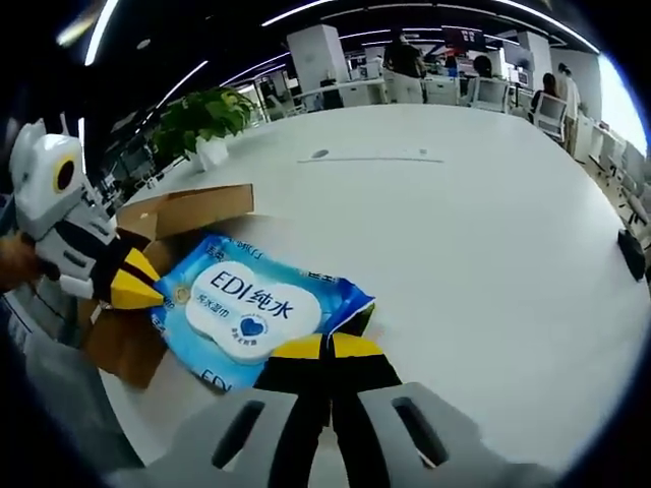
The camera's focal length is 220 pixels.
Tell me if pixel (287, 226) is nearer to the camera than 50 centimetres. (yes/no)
Yes.
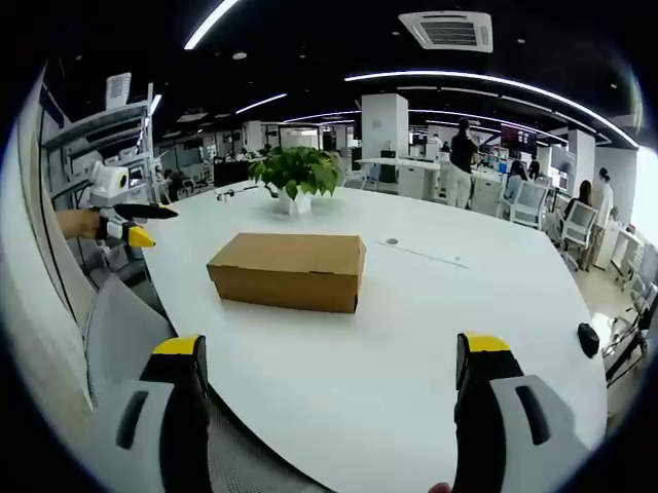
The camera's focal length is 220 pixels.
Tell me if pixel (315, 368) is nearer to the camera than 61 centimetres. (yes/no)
Yes.
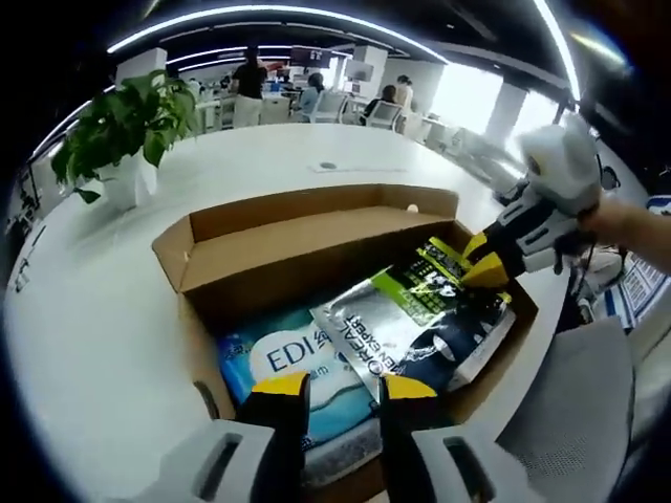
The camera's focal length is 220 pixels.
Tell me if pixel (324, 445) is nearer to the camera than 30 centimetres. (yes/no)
Yes.
